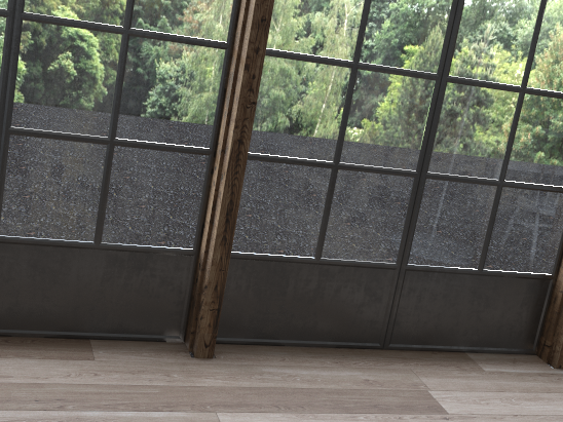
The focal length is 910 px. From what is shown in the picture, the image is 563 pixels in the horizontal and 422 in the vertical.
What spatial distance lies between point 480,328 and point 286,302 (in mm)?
1002

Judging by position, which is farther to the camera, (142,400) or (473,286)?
(473,286)

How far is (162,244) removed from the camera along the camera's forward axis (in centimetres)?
373

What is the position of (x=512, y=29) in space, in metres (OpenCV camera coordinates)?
(1.00, -0.79, 3.92)

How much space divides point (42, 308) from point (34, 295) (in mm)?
67

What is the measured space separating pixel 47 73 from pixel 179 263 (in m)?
0.95

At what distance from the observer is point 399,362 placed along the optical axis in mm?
4086

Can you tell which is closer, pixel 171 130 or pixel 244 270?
pixel 171 130

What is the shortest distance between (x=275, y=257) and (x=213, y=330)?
1.36 feet

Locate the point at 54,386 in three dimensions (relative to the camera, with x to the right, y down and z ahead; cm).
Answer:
(-82, 64, 332)

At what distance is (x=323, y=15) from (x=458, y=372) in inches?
67.0

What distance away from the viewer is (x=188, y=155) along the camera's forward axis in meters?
3.65

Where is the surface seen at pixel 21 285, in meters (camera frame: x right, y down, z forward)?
(-1.03, 0.30, 3.61)

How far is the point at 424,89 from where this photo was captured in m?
3.88

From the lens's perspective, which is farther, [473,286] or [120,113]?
[473,286]

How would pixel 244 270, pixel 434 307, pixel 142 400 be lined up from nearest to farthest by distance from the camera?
pixel 142 400 < pixel 244 270 < pixel 434 307

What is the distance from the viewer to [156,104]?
11.7ft

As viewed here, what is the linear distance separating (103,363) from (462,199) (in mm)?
1728

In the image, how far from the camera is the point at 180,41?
3503 millimetres

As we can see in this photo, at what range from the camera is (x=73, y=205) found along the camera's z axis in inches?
141

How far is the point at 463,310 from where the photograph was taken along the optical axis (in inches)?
168

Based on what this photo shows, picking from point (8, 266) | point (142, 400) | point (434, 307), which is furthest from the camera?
point (434, 307)

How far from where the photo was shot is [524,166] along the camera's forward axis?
13.6 feet
